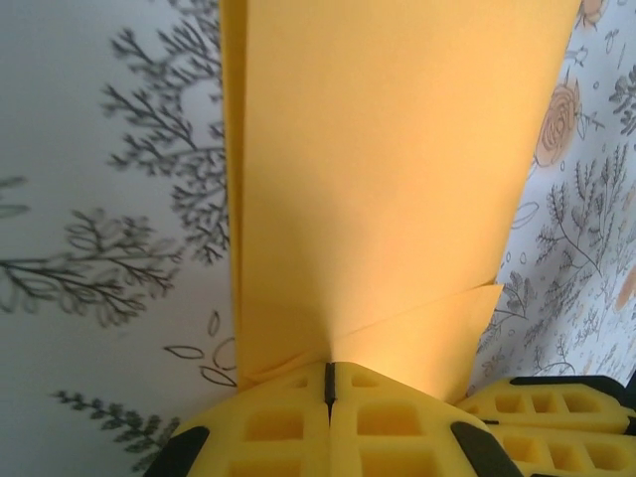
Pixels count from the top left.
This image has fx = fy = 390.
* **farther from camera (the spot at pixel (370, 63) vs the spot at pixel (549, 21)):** The spot at pixel (549, 21)
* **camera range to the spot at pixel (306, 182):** 7.2 cm
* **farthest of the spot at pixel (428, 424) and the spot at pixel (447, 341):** The spot at pixel (447, 341)
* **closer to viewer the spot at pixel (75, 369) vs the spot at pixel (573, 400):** The spot at pixel (75, 369)
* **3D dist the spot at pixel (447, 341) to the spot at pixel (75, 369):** 10.7 cm
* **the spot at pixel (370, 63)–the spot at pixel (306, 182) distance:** 2.5 cm
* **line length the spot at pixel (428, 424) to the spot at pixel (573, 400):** 11.4 cm
